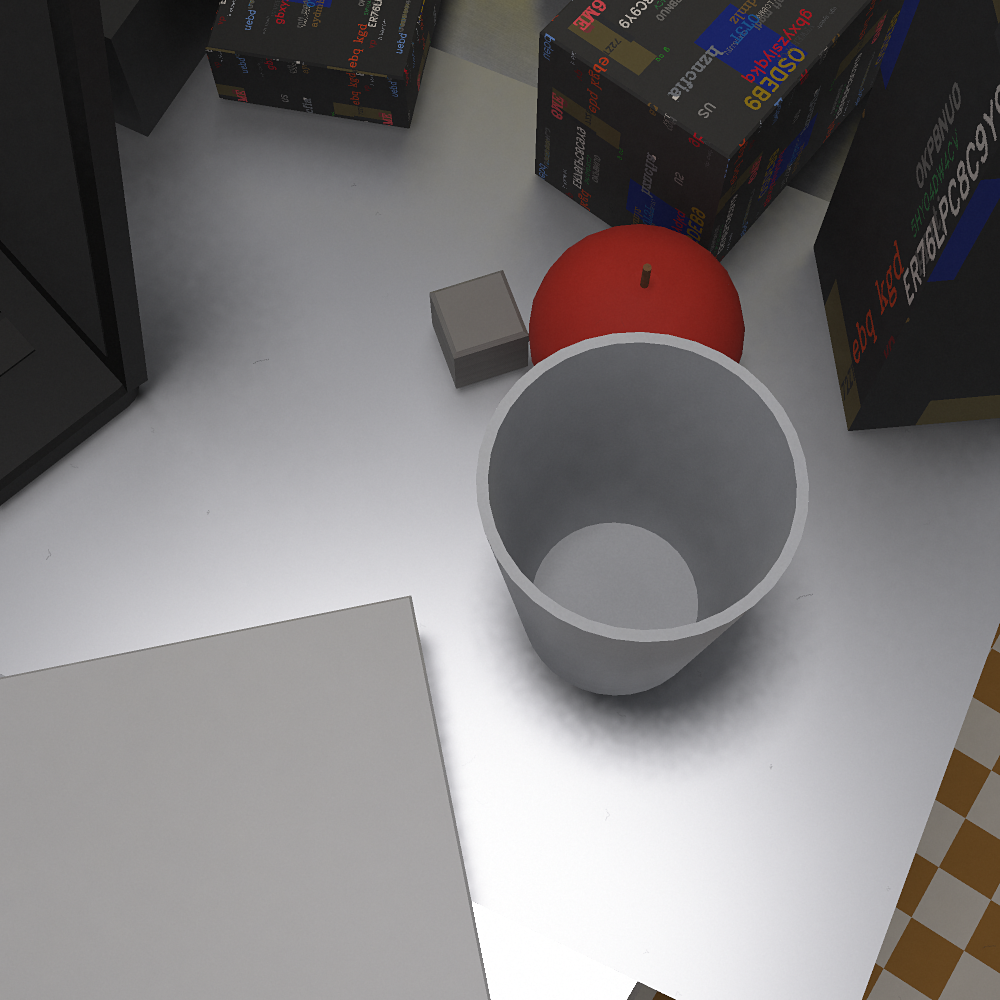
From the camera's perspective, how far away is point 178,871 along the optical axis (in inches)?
16.13

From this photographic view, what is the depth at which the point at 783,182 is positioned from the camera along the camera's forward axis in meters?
0.525

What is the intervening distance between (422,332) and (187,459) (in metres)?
0.088

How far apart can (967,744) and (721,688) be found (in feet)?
2.636

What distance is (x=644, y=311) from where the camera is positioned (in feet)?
1.469

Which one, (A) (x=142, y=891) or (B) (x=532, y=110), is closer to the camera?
(A) (x=142, y=891)

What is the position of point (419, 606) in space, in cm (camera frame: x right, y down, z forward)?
(-2.5, 3.3, 48.0)

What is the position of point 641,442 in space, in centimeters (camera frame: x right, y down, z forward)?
(4.1, -1.6, 43.9)

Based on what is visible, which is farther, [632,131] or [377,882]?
[632,131]

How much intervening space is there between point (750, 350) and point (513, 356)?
3.17 inches

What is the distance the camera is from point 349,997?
1.306 ft

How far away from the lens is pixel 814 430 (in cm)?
50.1

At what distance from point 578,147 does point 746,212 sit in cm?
6.0

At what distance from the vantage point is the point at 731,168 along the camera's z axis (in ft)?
1.493

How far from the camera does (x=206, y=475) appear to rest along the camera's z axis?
49.6cm

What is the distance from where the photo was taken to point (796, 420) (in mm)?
502

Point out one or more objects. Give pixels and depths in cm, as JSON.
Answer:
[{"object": "cup", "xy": [638, 504], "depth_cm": 47.2}]

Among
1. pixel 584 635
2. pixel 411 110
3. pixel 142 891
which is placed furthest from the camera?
pixel 411 110
